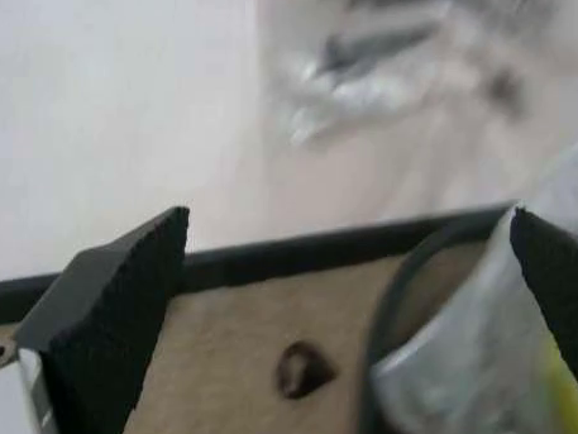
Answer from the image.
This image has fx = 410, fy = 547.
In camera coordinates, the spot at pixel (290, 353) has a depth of 48 centimeters.
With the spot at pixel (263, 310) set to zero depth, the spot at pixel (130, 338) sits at -41 centimeters.
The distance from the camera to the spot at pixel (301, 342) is 49 centimeters.
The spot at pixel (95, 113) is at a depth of 35 centimeters.
